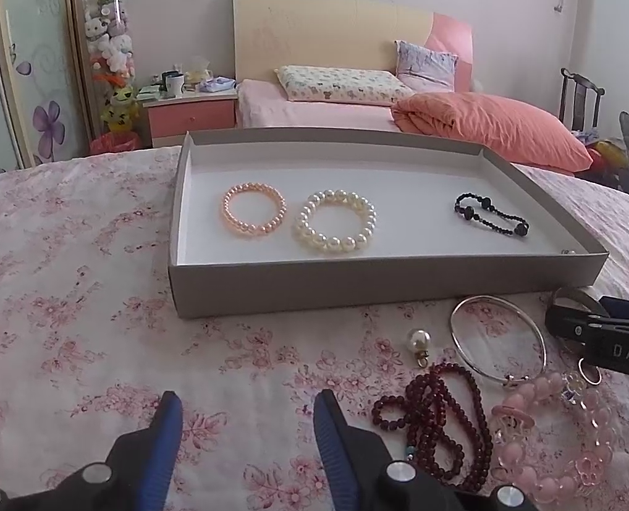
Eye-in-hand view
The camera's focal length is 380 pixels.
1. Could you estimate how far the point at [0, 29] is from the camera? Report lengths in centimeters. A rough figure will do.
Close to 83 cm.
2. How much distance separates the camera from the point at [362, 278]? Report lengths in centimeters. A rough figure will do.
About 20 cm.
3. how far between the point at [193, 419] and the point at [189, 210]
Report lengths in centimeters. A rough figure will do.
The distance is about 17 cm.
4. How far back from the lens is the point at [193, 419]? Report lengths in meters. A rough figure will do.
Looks like 0.14 m.
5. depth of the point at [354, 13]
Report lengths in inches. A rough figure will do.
Its depth is about 75 in.
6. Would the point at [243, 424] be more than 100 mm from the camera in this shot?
Yes.
